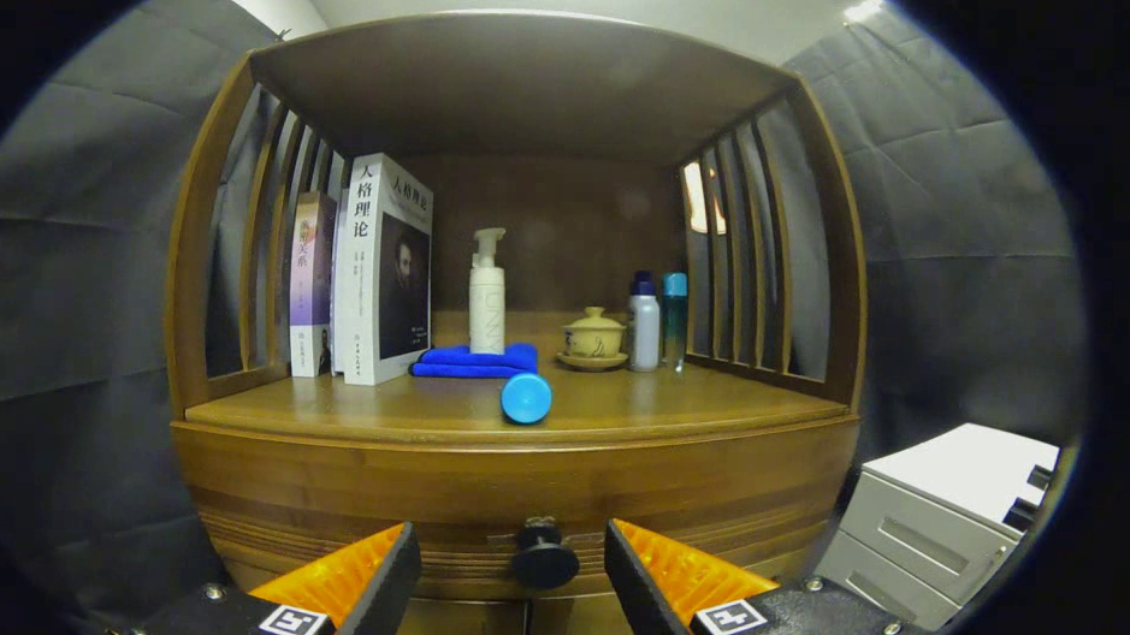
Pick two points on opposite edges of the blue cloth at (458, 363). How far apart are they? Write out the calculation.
Real size ≈ 13.9 cm
Edge pixels: (411, 366), (536, 359)
Apparent size = √((536 − 411)² + (366 − 359)²) = 125 px
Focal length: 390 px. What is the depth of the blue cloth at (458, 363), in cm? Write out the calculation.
Depth = focal length × real size ÷ apparent size = 390 × 13.9 ÷ 125 = 43.4 cm
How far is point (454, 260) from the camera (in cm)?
57.8
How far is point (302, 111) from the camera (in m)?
0.336
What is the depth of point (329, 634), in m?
0.065
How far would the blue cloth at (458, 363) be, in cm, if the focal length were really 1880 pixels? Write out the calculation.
Depth = focal length × real size ÷ apparent size = 1880 × 13.9 ÷ 125 = 209.1 cm
